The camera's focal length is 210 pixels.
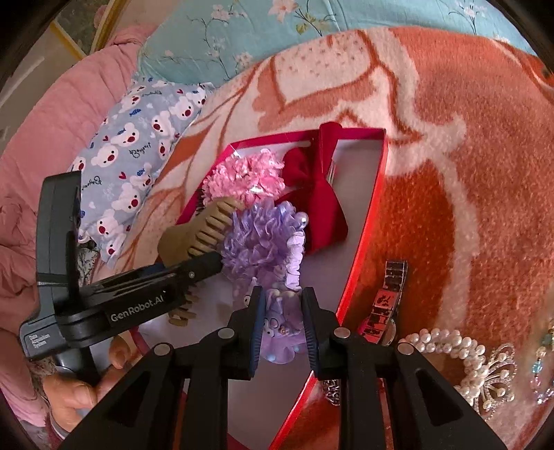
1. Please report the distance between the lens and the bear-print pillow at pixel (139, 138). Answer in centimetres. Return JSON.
{"result_cm": 38.4}
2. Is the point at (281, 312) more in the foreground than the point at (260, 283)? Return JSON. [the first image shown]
{"result": true}
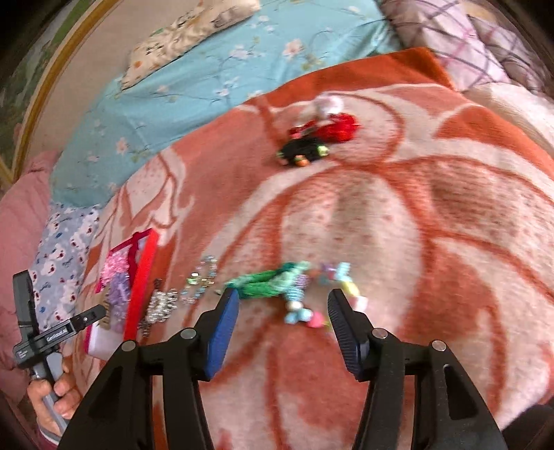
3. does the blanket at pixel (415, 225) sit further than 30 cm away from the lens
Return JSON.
{"result": false}
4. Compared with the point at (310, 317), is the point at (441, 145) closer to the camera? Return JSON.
{"result": false}
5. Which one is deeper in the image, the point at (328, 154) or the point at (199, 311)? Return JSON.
{"result": "point at (328, 154)"}
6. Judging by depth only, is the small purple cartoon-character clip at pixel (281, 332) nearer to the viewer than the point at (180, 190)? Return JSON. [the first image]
{"result": true}
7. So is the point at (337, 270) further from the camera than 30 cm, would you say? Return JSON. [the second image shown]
{"result": false}
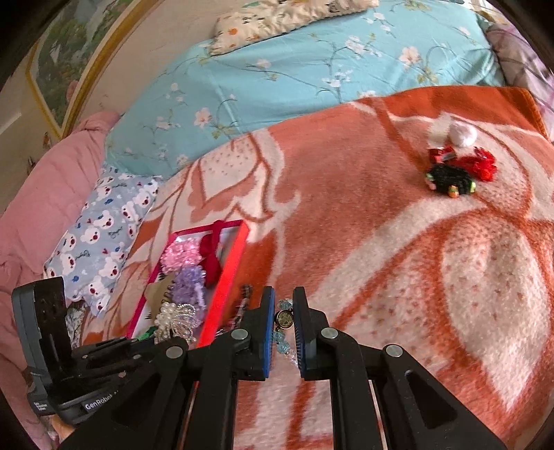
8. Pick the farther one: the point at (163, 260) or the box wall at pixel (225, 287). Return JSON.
{"result": "point at (163, 260)"}
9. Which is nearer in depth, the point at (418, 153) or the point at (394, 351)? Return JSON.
{"result": "point at (394, 351)"}
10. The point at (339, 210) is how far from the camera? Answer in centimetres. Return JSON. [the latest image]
{"result_cm": 29.9}
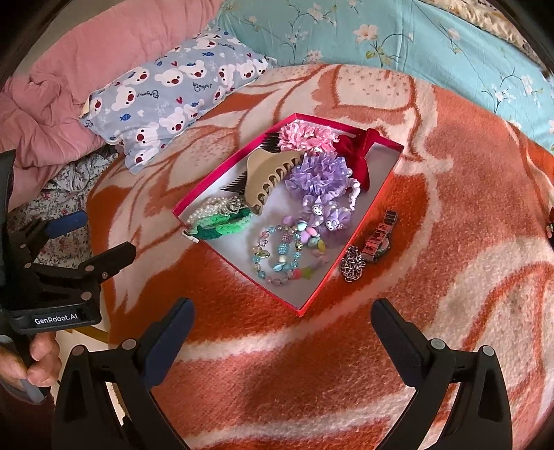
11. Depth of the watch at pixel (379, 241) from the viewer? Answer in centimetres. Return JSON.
{"result_cm": 21.9}
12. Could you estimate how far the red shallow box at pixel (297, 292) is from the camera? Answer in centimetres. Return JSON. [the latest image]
{"result_cm": 20.0}
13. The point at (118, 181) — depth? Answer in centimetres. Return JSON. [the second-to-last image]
{"result_cm": 59.2}
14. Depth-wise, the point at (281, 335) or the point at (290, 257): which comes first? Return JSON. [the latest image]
{"result": "point at (281, 335)"}
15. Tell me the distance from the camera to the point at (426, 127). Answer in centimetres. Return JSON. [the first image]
{"result_cm": 17.1}
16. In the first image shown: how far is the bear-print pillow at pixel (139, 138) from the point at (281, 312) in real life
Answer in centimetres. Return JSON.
{"result_cm": 51.2}
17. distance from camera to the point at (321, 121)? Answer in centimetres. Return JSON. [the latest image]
{"result_cm": 33.3}
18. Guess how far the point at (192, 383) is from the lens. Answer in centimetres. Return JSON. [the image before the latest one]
{"result_cm": 5.8}
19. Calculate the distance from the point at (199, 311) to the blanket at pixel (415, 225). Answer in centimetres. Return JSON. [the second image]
{"result_cm": 23.2}
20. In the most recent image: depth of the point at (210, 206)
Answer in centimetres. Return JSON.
{"result_cm": 25.1}
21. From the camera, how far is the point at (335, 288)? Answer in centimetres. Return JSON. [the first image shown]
{"result_cm": 13.9}
